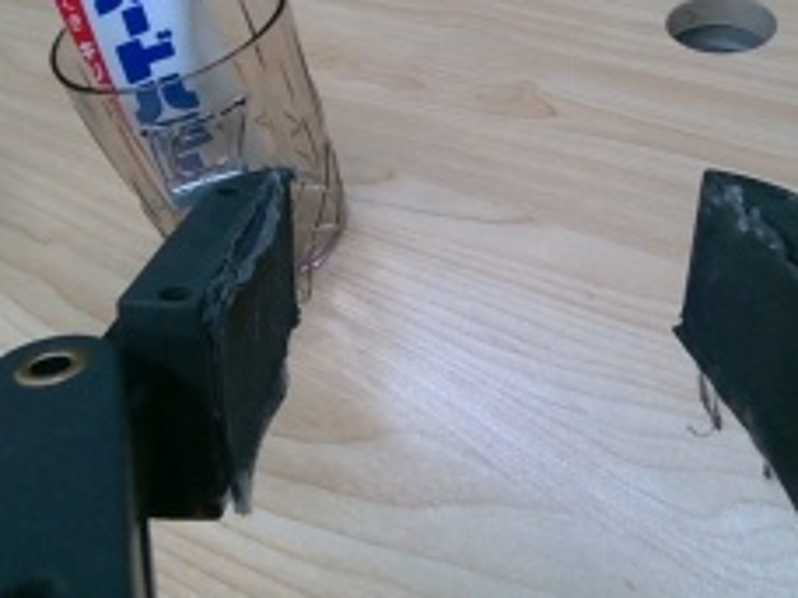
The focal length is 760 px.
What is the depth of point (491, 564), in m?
0.206
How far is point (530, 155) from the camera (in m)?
0.319
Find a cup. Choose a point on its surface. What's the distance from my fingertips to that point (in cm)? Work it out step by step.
Where the fingertips would meet: pixel (489, 243), depth ≈ 11.2 cm
Cup: pixel (253, 127), depth ≈ 23.8 cm
Ahead = object depth - fingertip depth = 23.8 - 11.2 = 12.6 cm
Right of the fingertips ≈ -6.4 cm
Down from the fingertips ≈ -2.9 cm
Distance = sqrt(ahead^2 + right^2 + down^2) = sqrt(12.6^2 + (-6.4)^2 + (-2.9)^2) = 14.4 cm
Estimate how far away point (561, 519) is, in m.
0.212
